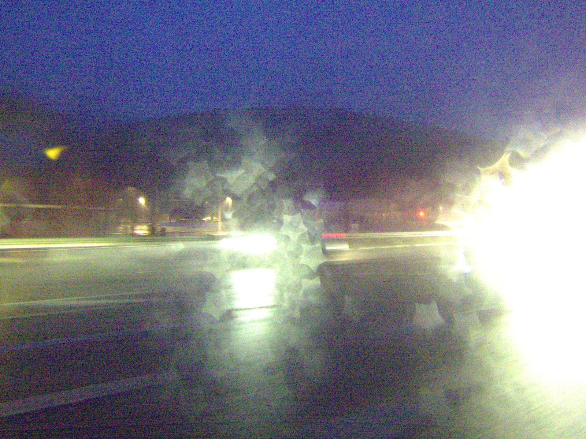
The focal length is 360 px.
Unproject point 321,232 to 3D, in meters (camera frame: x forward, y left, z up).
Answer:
(13.31, -1.04, -0.44)

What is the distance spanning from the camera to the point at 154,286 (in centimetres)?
770

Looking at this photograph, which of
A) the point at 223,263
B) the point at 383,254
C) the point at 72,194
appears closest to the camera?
the point at 223,263

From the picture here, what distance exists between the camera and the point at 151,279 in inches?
328

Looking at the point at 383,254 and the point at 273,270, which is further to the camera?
the point at 383,254

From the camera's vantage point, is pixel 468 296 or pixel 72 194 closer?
pixel 468 296

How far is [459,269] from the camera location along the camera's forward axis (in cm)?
1118

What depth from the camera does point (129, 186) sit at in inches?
1965

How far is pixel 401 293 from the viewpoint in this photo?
7602mm

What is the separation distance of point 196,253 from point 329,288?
8.49 m

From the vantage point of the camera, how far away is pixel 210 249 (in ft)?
50.3

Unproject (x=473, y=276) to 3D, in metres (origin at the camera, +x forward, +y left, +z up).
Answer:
(9.95, -4.92, -1.49)

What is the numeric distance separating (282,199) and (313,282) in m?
39.0

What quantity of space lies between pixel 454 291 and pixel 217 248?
1024cm

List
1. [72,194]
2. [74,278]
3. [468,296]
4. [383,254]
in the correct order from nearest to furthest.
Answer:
1. [468,296]
2. [74,278]
3. [383,254]
4. [72,194]

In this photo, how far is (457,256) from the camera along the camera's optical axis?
14.4 metres

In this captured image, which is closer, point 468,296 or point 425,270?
point 468,296

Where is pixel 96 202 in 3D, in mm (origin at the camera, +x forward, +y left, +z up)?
(47127, 26029, 2190)

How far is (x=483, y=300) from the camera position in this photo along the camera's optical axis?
7.05m

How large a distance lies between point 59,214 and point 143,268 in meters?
37.5

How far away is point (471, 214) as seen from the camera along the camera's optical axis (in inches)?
1637

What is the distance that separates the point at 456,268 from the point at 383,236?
12.9 meters

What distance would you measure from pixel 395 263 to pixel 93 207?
4616 centimetres
